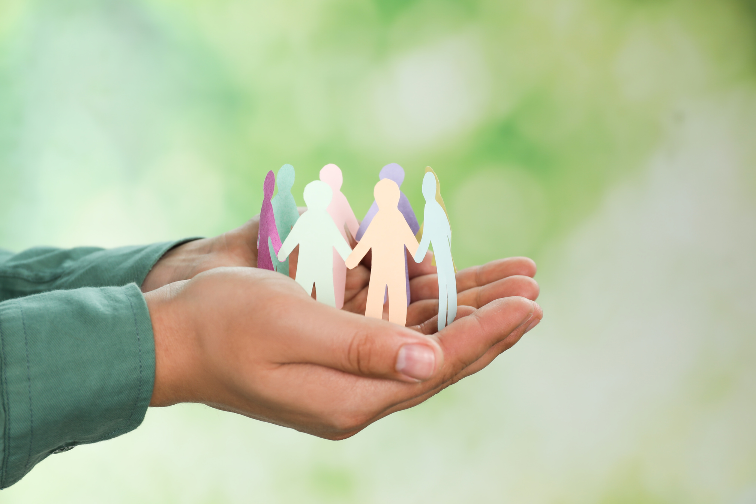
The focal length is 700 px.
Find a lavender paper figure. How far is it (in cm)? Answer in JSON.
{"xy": [403, 208], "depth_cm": 37.2}
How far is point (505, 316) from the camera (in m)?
0.294
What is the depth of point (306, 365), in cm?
27.0
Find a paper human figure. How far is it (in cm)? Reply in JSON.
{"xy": [441, 250], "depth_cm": 33.4}
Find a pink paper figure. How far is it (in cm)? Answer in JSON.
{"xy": [386, 254], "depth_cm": 33.3}
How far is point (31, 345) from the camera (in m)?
0.257
